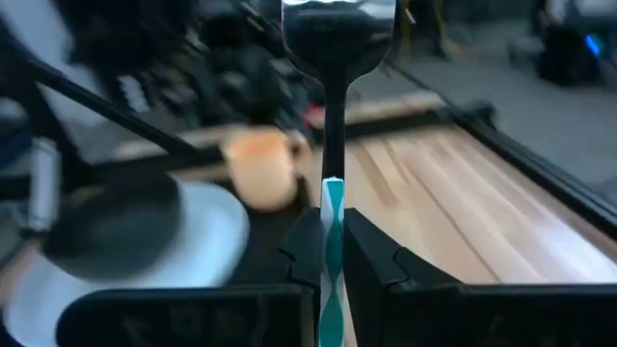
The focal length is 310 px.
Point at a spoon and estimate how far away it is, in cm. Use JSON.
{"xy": [337, 32], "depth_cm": 10.4}
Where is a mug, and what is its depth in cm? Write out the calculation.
Position in the image: (257, 154)
Edge pixels: (259, 127), (283, 206)
Apparent size = √((283 - 259)² + (206 - 127)²) = 83 px
Real size ≈ 11.7 cm
Depth = focal length · real size / apparent size = 310 · 11.7 / 83 = 43.7 cm
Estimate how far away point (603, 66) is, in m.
2.55
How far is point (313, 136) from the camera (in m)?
0.57
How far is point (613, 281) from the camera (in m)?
0.28
